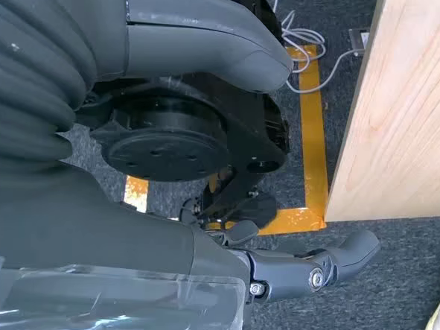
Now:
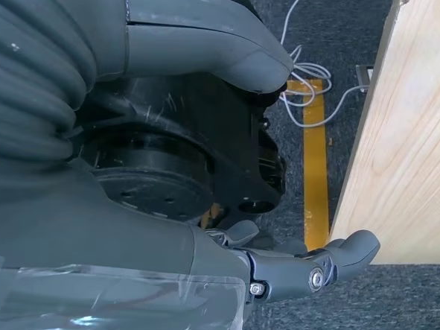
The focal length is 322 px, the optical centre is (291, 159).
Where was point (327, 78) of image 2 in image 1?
[321, 43]
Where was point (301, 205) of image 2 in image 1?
[301, 167]
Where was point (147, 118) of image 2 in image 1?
[169, 84]
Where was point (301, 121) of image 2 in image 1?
[297, 87]
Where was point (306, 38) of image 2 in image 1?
[298, 3]
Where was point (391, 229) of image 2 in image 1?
[387, 182]
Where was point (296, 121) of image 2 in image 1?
[292, 87]
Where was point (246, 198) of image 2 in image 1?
[254, 158]
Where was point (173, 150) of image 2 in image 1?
[192, 112]
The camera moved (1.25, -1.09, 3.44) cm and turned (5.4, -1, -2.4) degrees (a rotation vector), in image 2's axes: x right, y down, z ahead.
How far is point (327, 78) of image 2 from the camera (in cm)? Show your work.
Same point in image 1: (321, 43)
Lens distortion: small
With the camera's turn undone = (321, 43) rotated by (-5.4, 1, 2.4) degrees = (330, 77)
Parallax in x = 330 - 327 = 3 px, too small to triangulate
Estimated depth ≈ 94.7 cm
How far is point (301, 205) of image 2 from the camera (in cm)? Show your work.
Same point in image 1: (301, 167)
Lens distortion: small
With the camera's turn undone = (301, 167) rotated by (-5.4, 1, 2.4) degrees = (306, 198)
Parallax in y = 198 - 205 = -7 px, too small to triangulate
Estimated depth ≈ 80.3 cm
